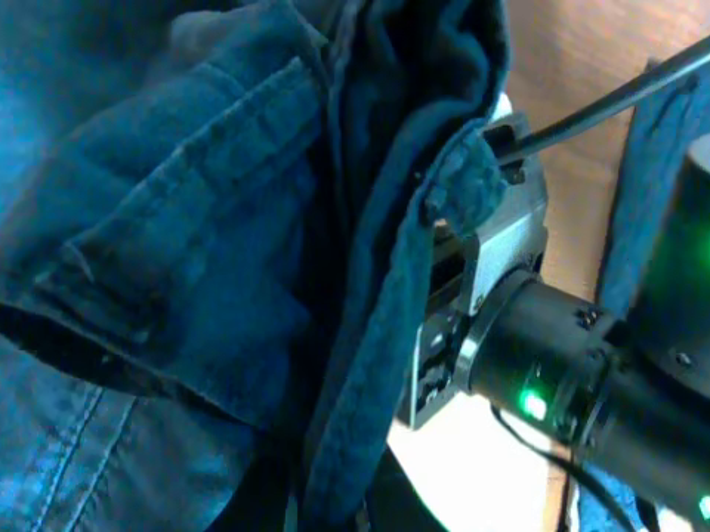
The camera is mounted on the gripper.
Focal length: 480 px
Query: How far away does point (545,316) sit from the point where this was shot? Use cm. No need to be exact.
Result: 19
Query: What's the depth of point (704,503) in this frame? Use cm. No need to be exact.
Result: 15
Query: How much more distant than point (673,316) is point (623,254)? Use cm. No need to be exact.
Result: 28
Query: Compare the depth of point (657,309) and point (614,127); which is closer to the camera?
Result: point (657,309)
